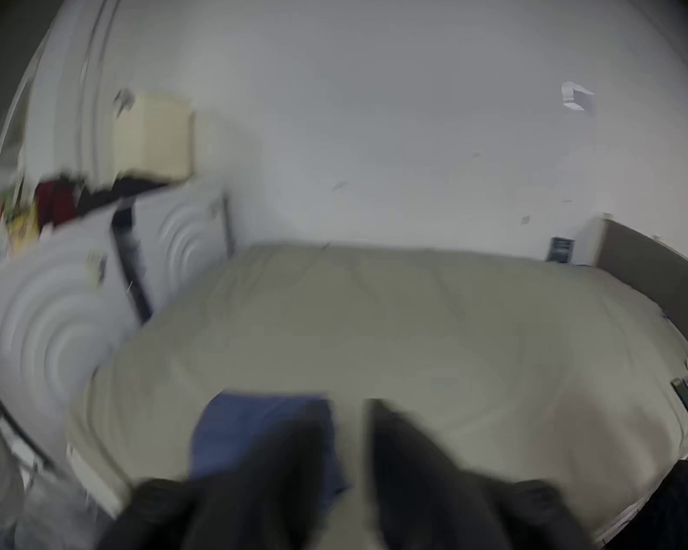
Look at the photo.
which is nearer, the surface at (392, 374) or the surface at (451, 203)

surface at (392, 374)

What depth would a depth sensor at the camera report for the surface at (397, 316)? Answer in inches. Number only.

23.2

Tell me the distance from the viewpoint to the surface at (541, 311). Answer in inches. Number only.

22.5

